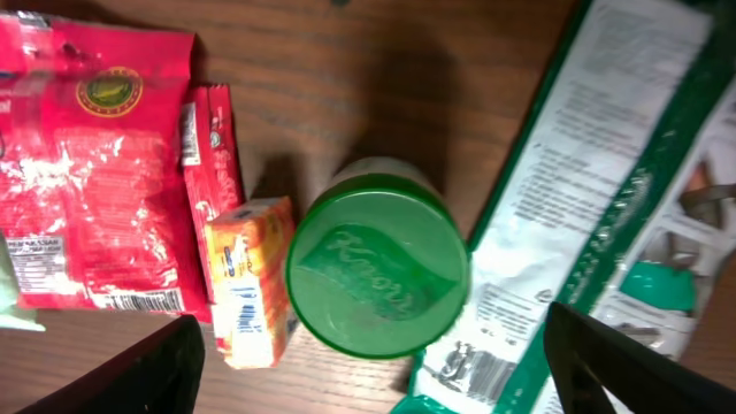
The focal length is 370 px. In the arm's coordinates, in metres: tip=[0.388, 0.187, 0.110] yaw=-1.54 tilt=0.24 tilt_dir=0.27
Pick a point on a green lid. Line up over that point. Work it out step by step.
Green lid: pixel (377, 271)
Spot straight below the gripper: (370, 285)
Error right in the picture ≈ 0.002 m
Error up in the picture ≈ 0.005 m
Picture right, in the arm's axes = (cos(yaw), sin(yaw)) = (cos(-1.54), sin(-1.54)) = (0.031, -1.000)
Picture up, in the arm's axes = (-sin(yaw), cos(yaw)) = (1.000, 0.031)
Move = error right · picture right + error up · picture up = 0.002 · (0.031, -1.000) + 0.005 · (1.000, 0.031) = (0.005, -0.002) m
New position = tip + move = (0.388, 0.187) + (0.005, -0.002) = (0.393, 0.185) m
Length of the move = √(0.005² + (-0.002)²) = 0.005 m
Already lined up (within 0.02 m)? 0.005 < 0.02, so yes
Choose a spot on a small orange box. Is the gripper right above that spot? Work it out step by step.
Small orange box: pixel (247, 278)
Spot straight below the gripper: (370, 285)
Error right in the picture ≈ -0.056 m
Error up in the picture ≈ -0.013 m
Picture right, in the arm's axes = (cos(yaw), sin(yaw)) = (cos(-1.54), sin(-1.54)) = (0.031, -1.000)
Picture up, in the arm's axes = (-sin(yaw), cos(yaw)) = (1.000, 0.031)
Move = error right · picture right + error up · picture up = -0.056 · (0.031, -1.000) + (-0.013) · (1.000, 0.031) = (-0.015, 0.056) m
New position = tip + move = (0.388, 0.187) + (-0.015, 0.056) = (0.373, 0.243) m
Length of the move = √((-0.015)² + 0.056²) = 0.058 m
Lined up (within 0.02 m)? 0.058 ≥ 0.02, so no
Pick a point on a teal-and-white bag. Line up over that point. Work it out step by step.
Teal-and-white bag: pixel (597, 219)
Spot straight below the gripper: (370, 285)
Error right in the picture ≈ 0.113 m
Error up in the picture ≈ 0.010 m
Picture right, in the arm's axes = (cos(yaw), sin(yaw)) = (cos(-1.54), sin(-1.54)) = (0.031, -1.000)
Picture up, in the arm's axes = (-sin(yaw), cos(yaw)) = (1.000, 0.031)
Move = error right · picture right + error up · picture up = 0.113 · (0.031, -1.000) + 0.010 · (1.000, 0.031) = (0.014, -0.113) m
New position = tip + move = (0.388, 0.187) + (0.014, -0.113) = (0.402, 0.074) m
Length of the move = √(0.014² + (-0.113)²) = 0.114 m
Already lined up (within 0.02 m)? 0.114 ≥ 0.02, so no
